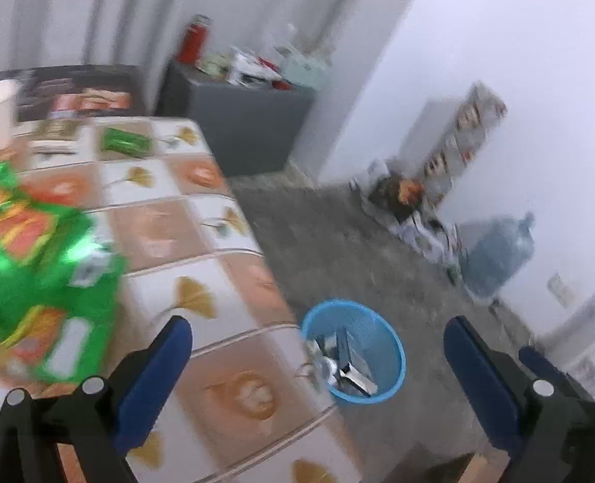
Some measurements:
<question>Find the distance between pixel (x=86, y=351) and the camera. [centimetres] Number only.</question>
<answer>18.8</answer>
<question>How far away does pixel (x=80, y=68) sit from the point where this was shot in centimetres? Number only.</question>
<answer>64.0</answer>
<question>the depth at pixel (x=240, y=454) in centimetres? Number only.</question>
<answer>19.6</answer>
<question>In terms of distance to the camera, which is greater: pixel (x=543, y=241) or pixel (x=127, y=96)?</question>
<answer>pixel (x=543, y=241)</answer>
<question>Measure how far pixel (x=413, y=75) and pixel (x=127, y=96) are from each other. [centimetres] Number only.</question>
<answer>123.4</answer>
